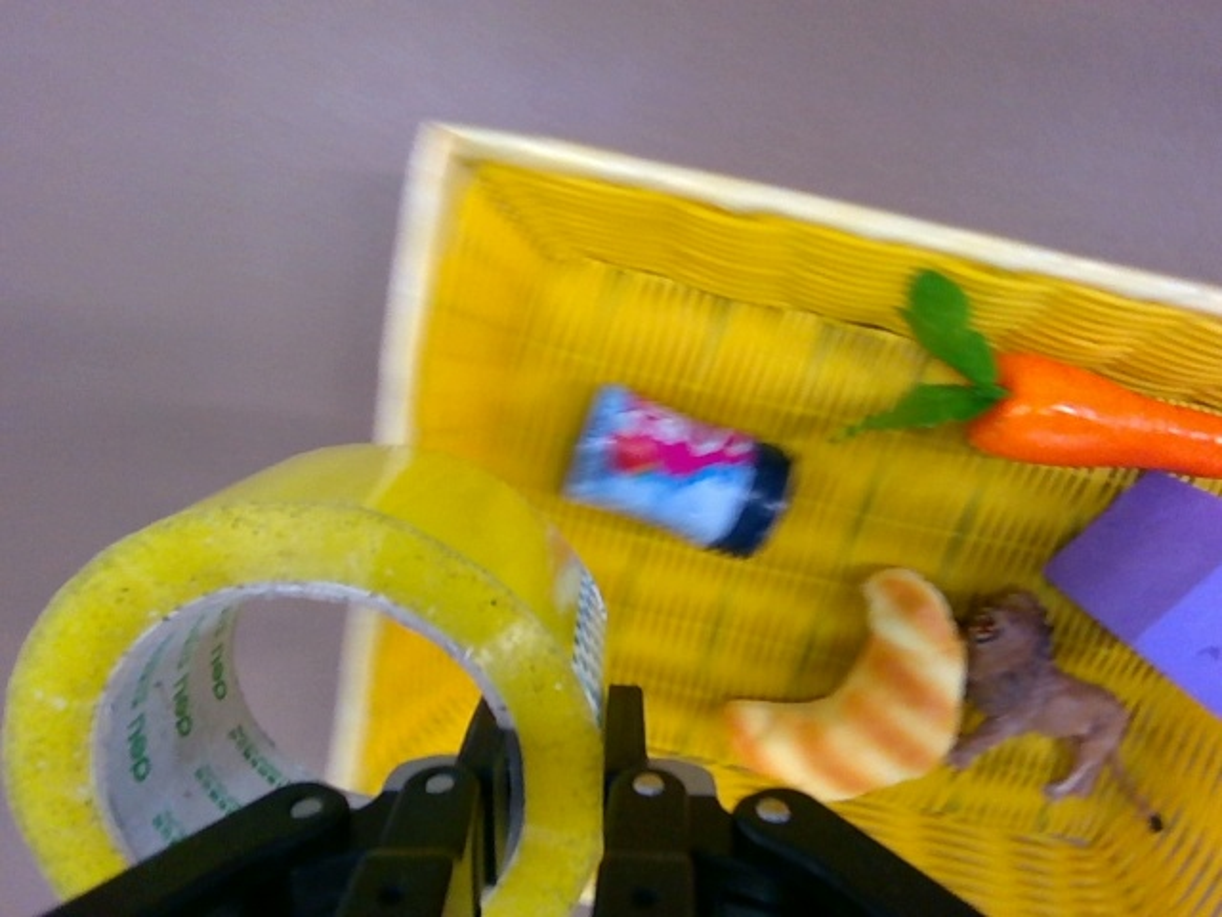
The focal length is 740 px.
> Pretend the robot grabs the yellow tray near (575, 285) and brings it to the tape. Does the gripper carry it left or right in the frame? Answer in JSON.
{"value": "left"}
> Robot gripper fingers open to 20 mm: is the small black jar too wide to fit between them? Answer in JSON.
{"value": true}
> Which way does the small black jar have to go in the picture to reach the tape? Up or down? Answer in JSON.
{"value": "down"}
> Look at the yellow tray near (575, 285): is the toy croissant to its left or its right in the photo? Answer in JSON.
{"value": "right"}
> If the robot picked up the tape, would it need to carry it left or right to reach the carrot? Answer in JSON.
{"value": "right"}
